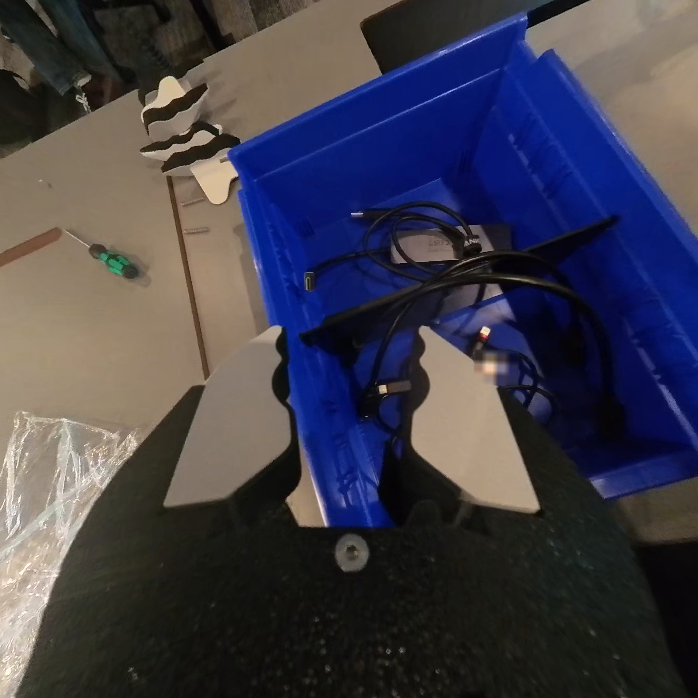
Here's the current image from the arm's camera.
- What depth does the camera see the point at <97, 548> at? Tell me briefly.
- The point at <97, 548> appears at a camera distance of 0.053 m.
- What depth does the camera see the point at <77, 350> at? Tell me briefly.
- The point at <77, 350> appears at a camera distance of 0.319 m.
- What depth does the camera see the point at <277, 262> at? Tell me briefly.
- The point at <277, 262> appears at a camera distance of 0.207 m.
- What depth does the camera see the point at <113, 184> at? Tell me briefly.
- The point at <113, 184> appears at a camera distance of 0.363 m.
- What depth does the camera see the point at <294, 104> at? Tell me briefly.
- The point at <294, 104> appears at a camera distance of 0.339 m.
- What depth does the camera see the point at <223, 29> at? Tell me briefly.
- The point at <223, 29> appears at a camera distance of 1.423 m.
